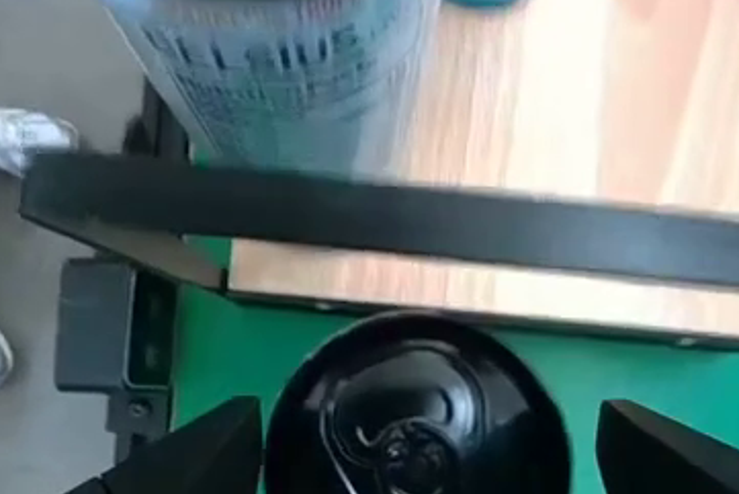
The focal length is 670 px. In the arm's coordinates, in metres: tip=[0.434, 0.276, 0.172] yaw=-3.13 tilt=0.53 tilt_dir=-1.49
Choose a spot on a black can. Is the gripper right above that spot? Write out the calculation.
Black can: at (416, 472)
Spot straight below the gripper: (435, 425)
Gap right in the picture ~ -0.003 m
Gap up in the picture ~ -0.008 m
Picture right, in the arm's axes = (cos(yaw), sin(yaw)) = (cos(-3.13), sin(-3.13)) = (-1.000, -0.012)
Picture up, in the arm's axes = (-sin(yaw), cos(yaw)) = (0.012, -1.000)
Move = gap right * picture right + gap up * picture up = -0.003 * (-1.000, -0.012) + (-0.008) * (0.012, -1.000) = (0.003, 0.008) m
Goal = tip + move = (0.434, 0.276) + (0.003, 0.008) = (0.437, 0.284) m
Distance to move = sqrt(0.003**2 + 0.008**2) = 0.009 m
Lined up (within 0.02 m)? 0.009 < 0.02, so yes
